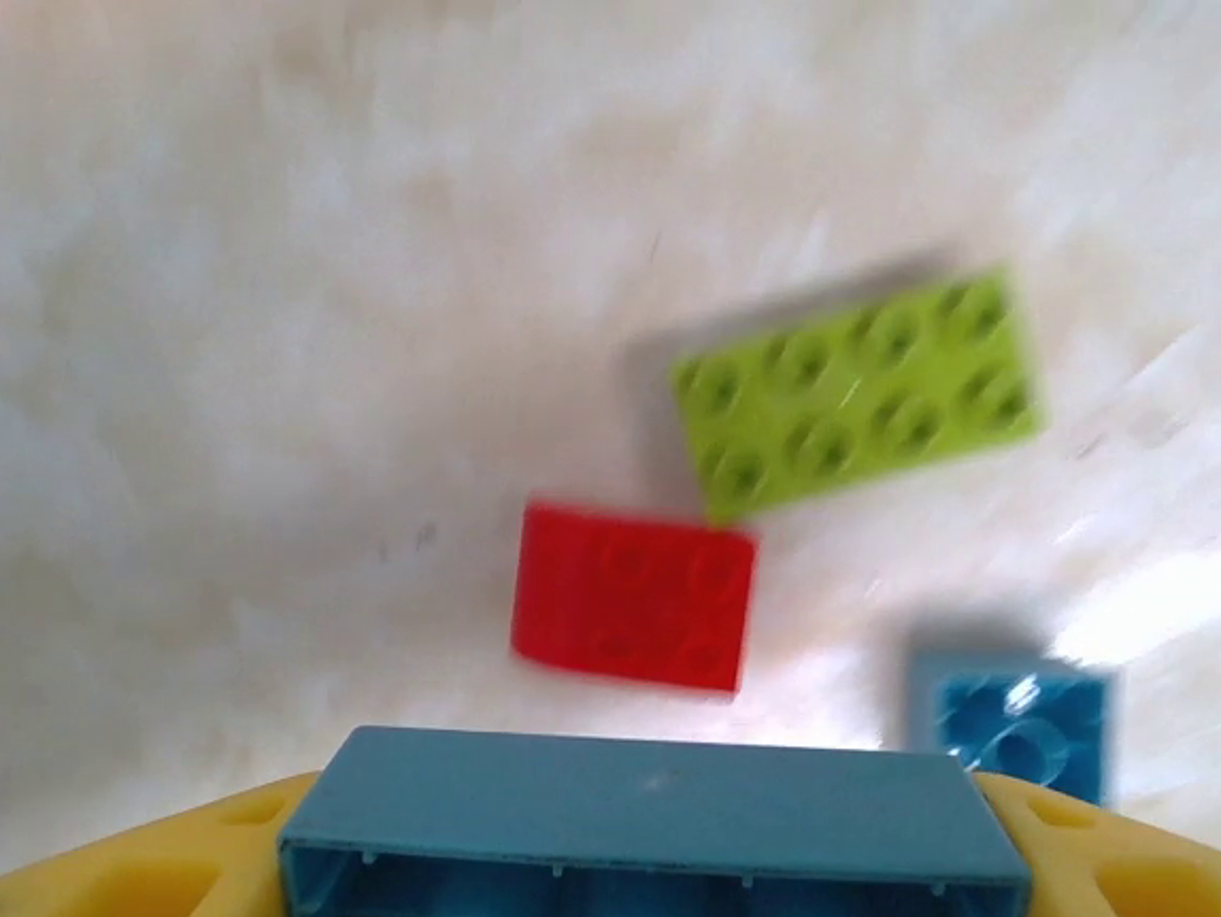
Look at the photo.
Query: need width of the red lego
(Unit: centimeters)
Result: 3
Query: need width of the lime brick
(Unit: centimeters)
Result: 3
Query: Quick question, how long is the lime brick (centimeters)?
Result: 6
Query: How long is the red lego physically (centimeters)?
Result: 5
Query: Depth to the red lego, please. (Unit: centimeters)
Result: 16
